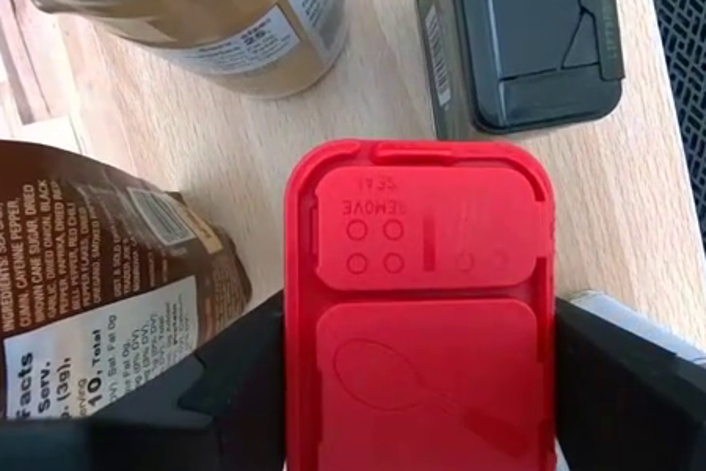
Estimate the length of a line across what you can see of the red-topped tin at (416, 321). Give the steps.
Actual size: about 4.7 cm
Edges: (284, 321), (554, 321)
Size in pixels = 554 - 284 = 270 px
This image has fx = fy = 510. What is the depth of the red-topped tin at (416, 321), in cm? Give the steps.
Distance = focal length * actual size / size in pixels = 510 * 4.7 / 270 = 8.9 cm
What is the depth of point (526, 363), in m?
0.086
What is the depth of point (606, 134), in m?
0.180
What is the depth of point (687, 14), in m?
0.481
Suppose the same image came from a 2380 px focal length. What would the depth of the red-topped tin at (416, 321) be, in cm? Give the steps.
Distance = focal length * actual size / size in pixels = 2380 * 4.7 / 270 = 41.4 cm
